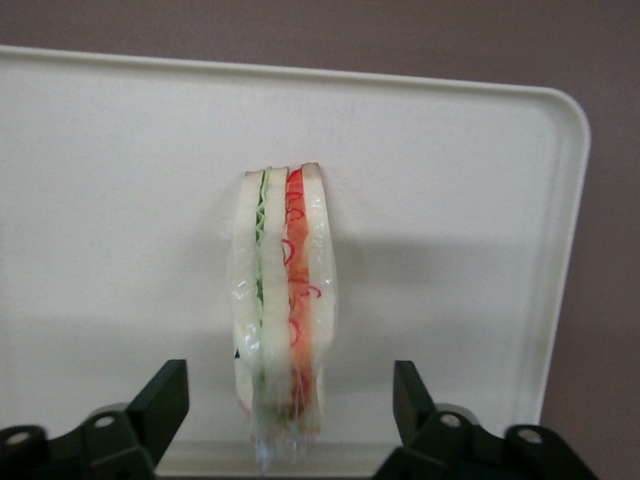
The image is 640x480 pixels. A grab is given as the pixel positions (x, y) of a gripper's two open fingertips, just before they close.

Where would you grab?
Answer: [[211, 307], [355, 299]]

